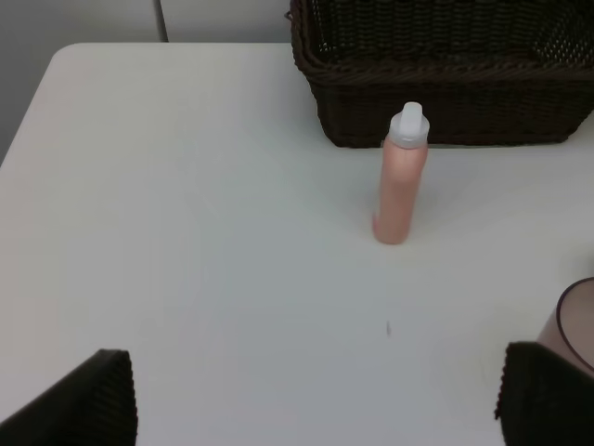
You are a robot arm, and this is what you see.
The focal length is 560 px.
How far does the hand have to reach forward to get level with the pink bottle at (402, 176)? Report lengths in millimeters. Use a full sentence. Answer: The along-axis distance from the fingertips to the pink bottle at (402, 176) works out to 286 mm.
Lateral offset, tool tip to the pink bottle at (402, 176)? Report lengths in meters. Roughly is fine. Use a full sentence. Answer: The side-to-side move that centers the gripper on the pink bottle at (402, 176) is 0.07 m to the right.
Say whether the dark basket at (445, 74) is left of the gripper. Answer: nope
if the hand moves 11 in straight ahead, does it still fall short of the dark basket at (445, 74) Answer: yep
